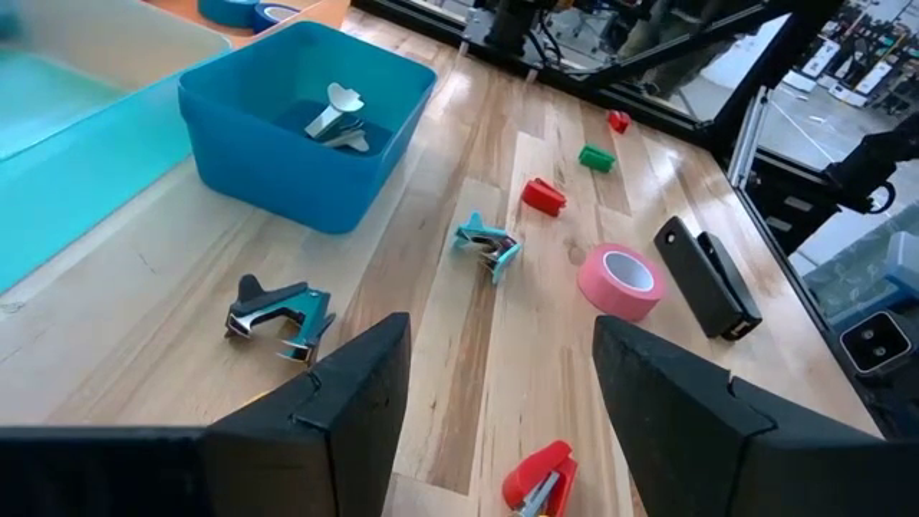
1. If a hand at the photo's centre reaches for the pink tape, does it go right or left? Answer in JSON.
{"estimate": "right"}
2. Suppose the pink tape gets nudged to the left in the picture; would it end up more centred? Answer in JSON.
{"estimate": "yes"}
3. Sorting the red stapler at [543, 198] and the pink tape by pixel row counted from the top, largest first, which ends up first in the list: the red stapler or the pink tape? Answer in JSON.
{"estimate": "the pink tape"}
